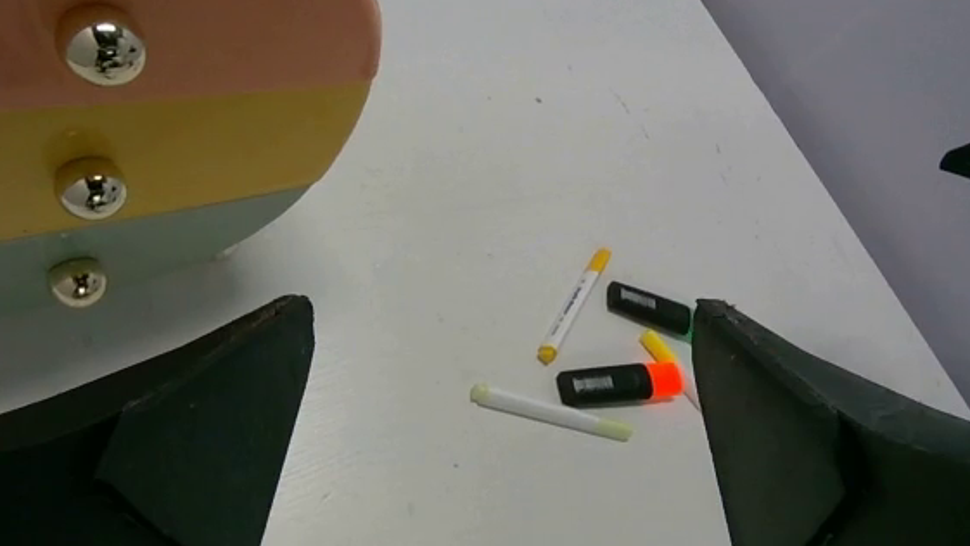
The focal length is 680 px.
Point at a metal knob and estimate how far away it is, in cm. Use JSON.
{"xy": [76, 282], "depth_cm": 29.2}
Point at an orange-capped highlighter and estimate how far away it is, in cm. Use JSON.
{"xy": [614, 384], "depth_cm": 48.5}
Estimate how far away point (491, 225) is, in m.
0.519
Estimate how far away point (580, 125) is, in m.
0.638
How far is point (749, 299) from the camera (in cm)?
64.0
